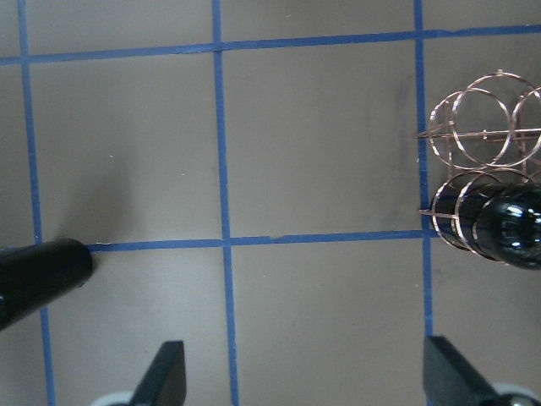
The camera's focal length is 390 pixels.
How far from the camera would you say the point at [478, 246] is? 36 cm
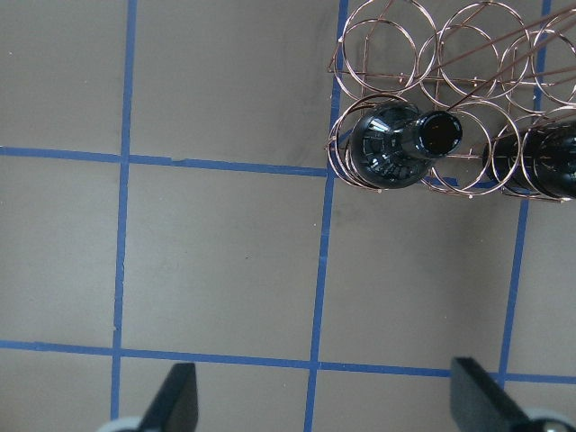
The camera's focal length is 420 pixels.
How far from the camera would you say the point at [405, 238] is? 51 cm
